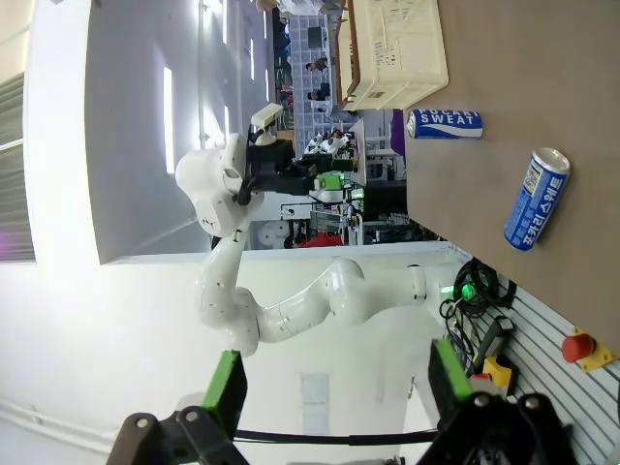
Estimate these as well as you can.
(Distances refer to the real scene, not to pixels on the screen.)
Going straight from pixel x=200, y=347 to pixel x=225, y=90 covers 3.5 m.
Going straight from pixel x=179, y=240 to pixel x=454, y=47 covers 2.9 m.
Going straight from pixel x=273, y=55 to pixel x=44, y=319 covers 5.2 m.
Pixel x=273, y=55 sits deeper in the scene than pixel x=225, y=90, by 1.2 m.
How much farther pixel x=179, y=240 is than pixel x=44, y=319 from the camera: 1.1 m.
